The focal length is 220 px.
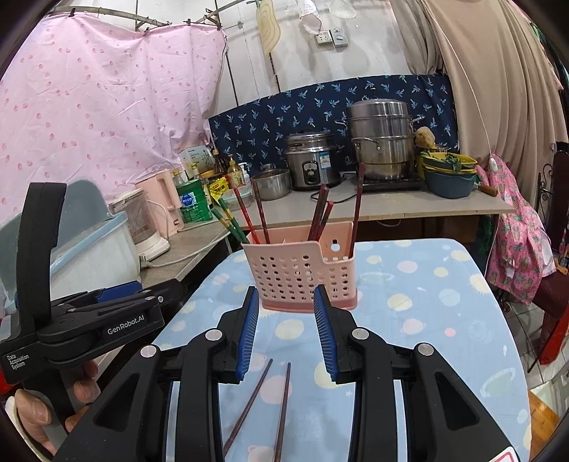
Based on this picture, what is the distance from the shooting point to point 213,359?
68 millimetres

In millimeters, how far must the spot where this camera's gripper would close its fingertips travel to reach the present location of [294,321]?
269

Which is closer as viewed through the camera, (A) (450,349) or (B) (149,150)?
(A) (450,349)

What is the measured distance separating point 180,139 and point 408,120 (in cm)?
110.2

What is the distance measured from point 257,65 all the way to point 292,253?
1.30 m

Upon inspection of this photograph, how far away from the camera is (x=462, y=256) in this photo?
39.9 centimetres

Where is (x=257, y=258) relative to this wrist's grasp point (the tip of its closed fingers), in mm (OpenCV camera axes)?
(-49, -3, 240)

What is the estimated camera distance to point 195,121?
1.05 m

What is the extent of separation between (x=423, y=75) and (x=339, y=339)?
1313 millimetres

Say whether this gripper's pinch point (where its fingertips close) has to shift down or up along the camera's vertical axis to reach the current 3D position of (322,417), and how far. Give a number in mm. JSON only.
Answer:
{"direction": "down", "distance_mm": 187}

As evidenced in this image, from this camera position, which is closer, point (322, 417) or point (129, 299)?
point (129, 299)

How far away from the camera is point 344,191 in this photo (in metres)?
0.89

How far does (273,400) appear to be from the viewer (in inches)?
9.53

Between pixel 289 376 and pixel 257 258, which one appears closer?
pixel 289 376

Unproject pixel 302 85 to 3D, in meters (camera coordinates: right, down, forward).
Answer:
(0.096, -0.891, 1.052)

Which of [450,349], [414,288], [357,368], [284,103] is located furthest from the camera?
[284,103]

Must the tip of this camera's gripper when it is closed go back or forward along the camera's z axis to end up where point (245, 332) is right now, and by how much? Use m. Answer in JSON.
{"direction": "back", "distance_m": 0.045}

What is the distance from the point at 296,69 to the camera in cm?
100.8

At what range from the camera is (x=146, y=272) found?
0.53m

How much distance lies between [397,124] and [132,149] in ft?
3.40

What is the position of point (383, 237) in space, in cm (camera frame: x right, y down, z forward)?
(35.8, -0.6, 75.9)

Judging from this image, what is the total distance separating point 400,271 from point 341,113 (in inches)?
36.31

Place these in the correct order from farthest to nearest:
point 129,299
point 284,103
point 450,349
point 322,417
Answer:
point 284,103
point 450,349
point 322,417
point 129,299

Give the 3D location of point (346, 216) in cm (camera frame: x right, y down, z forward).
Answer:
(18.6, -6.8, 66.2)

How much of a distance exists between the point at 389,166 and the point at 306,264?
62.3 centimetres

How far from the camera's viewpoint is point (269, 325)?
37.8 cm

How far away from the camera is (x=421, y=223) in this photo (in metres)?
0.71
